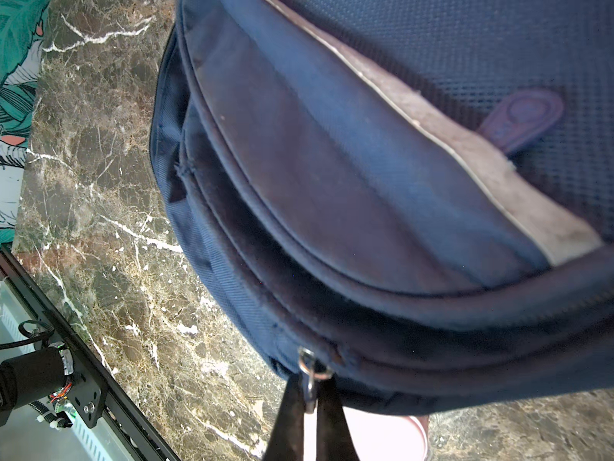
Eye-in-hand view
Operator: What depth would a depth sensor at the camera report for the spot at (97, 181) in inches?
Robot: 14.5 inches
Operator: Out of the spot at (513, 63) and the spot at (106, 152), which one is the farther away?
Robot: the spot at (106, 152)
Operator: The spot at (71, 43) vs the spot at (327, 75): how much deeper into the scene is the first in inches?
Robot: 11.9 inches
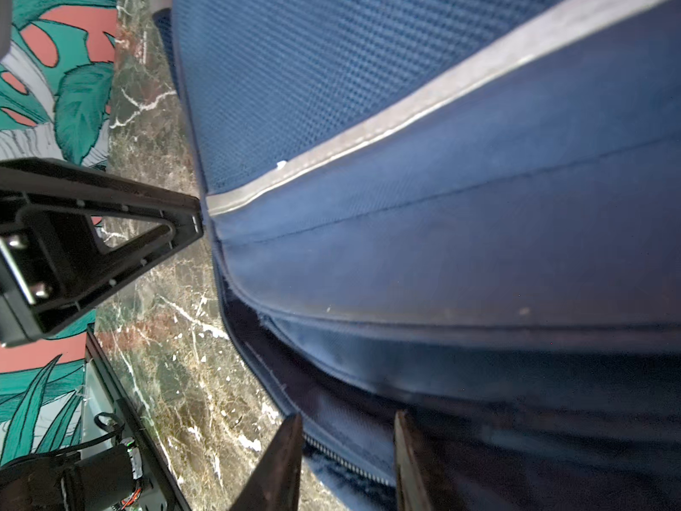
Operator: What depth would a depth sensor at the camera report for the spot at (455, 116) in inches?
Robot: 2.5 inches
Operator: Out of the spot at (165, 451) and the spot at (73, 412), which one is the farther away?
Robot: the spot at (73, 412)
Operator: The spot at (30, 135) vs the spot at (213, 69): how much deeper into the scene is the first in inches?
Robot: 12.8 inches
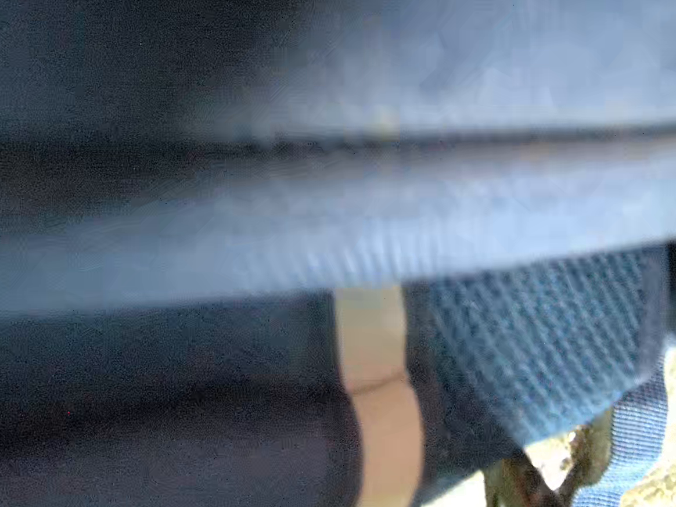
Operator: What depth would a depth sensor at the camera report for the spot at (548, 497) in inches?
Robot: 2.7 inches
Operator: Out of the spot at (272, 499) and the spot at (619, 493), which one is the farther away?
Robot: the spot at (619, 493)
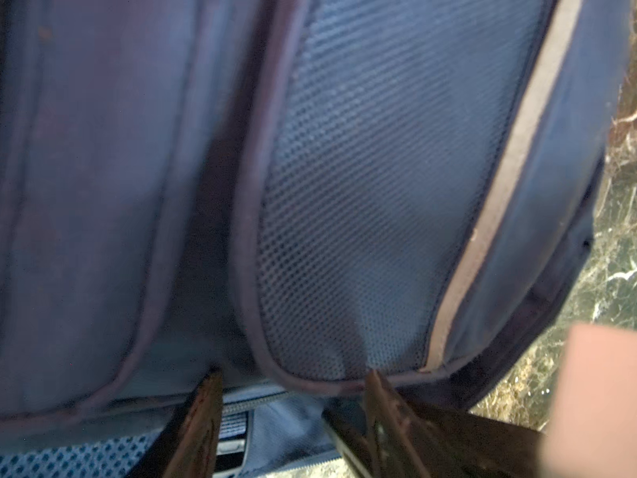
Operator: What depth would a depth sensor at the camera report for the spot at (198, 447) in inches?
Robot: 2.9 inches
Operator: Out of the spot at (357, 73) and the spot at (605, 27), which one is the farther away?
Robot: the spot at (605, 27)
